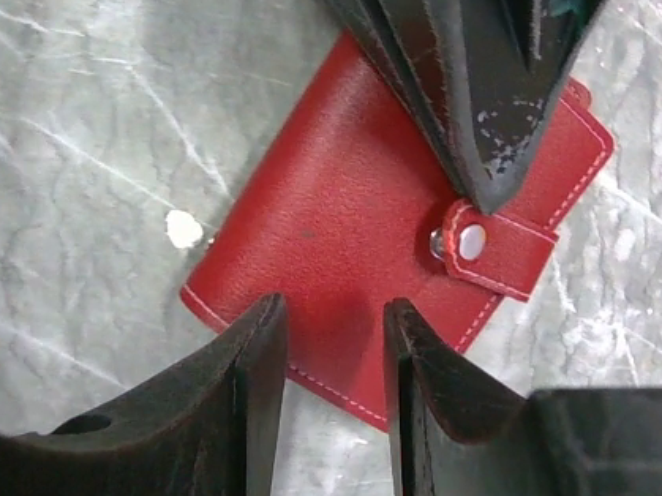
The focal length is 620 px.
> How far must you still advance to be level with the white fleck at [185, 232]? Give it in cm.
2.5 cm
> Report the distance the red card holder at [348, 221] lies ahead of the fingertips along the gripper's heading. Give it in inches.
0.8 in
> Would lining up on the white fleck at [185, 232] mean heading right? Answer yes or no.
No
